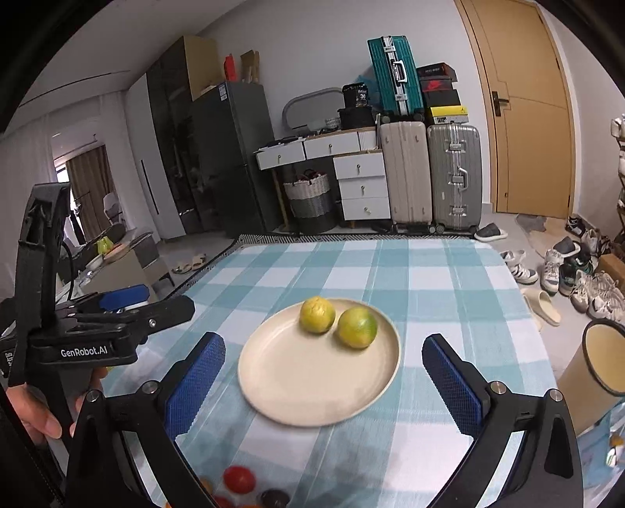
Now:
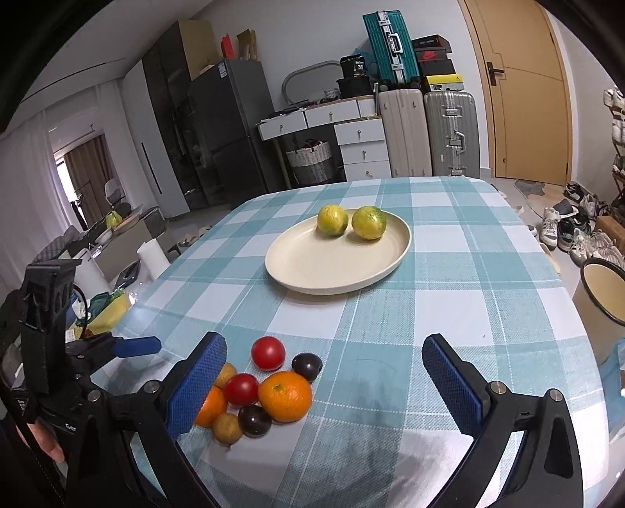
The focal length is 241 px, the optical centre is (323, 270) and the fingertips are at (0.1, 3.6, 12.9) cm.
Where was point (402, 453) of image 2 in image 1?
out of view
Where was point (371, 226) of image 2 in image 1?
[359, 339]
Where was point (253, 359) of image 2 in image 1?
[225, 481]
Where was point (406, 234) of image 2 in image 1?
[396, 348]
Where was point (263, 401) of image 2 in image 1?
out of view
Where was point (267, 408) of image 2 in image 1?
out of view
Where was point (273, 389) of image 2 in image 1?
out of view
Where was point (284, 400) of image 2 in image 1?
out of view
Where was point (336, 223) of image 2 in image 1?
[321, 323]
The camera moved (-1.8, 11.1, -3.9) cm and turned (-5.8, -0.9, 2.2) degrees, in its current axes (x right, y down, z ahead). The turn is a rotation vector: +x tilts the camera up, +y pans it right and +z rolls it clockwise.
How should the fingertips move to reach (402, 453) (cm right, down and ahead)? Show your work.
Match in image 1: out of view, so can't triangulate
Estimated depth ≈ 12.8 cm
Right of the camera ≈ 5.6 cm
Down from the camera ≈ 13.1 cm
Offset = (right, down, depth) − fingertips = (5.6, 13.1, 12.8) − (0.1, 3.6, 12.9) = (5.5, 9.5, -0.1) cm
Between the fingers? no
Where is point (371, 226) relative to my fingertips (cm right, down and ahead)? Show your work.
Match in image 1: (359, 339)
Lens distortion: small
Corrected for the turn = (359, 339) rotated by (5.8, 0.9, -2.2) degrees = (364, 312)
Shift in y = 312 − 226 = 86 px
Pixels from centre = 312 − 270 = 42 px
Depth = (focal length × move down − pixels from centre × move ahead) ÷ shift = (241 × 11.1 − 42 × (-3.9)) ÷ 86 = (2675.1 − (-163.8)) ÷ 86 = 2838.9 ÷ 86 = 33.0 cm
Right of the camera ≈ 6.7 cm
Down from the camera ≈ -6.2 cm
Offset = (right, down, depth) − fingertips = (6.7, -6.2, 33.0) − (0.1, 3.6, 12.9) = (6.6, -9.8, 20.1) cm
Between the fingers? no
